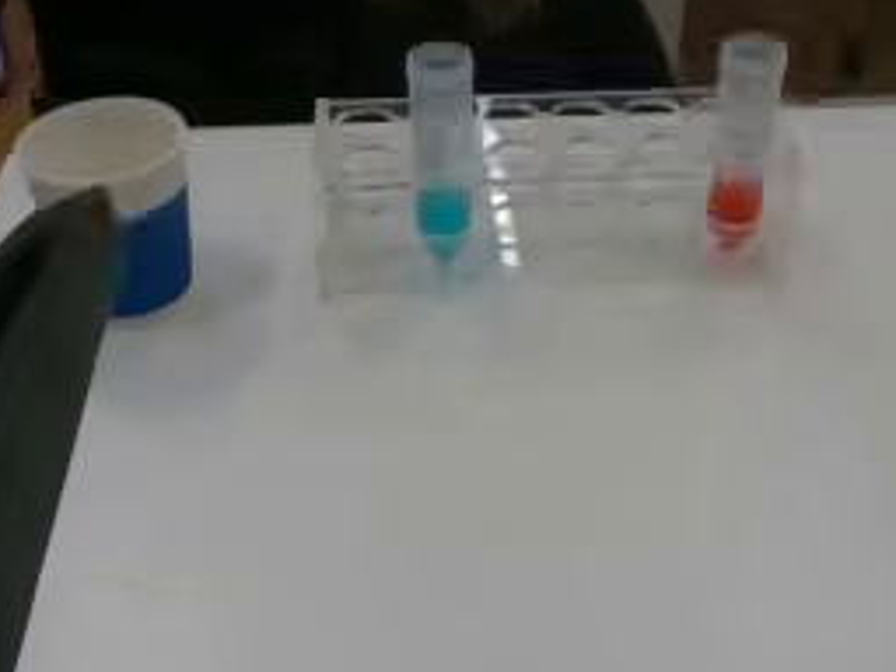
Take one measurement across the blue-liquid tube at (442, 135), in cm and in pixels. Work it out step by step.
True size ≈ 10.8 cm
Endpoints: (439, 43), (448, 260)
Size in the image = √((448 − 439)² + (260 − 43)²) = 217 px
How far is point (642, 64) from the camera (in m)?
1.329
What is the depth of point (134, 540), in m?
0.451
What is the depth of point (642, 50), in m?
1.338
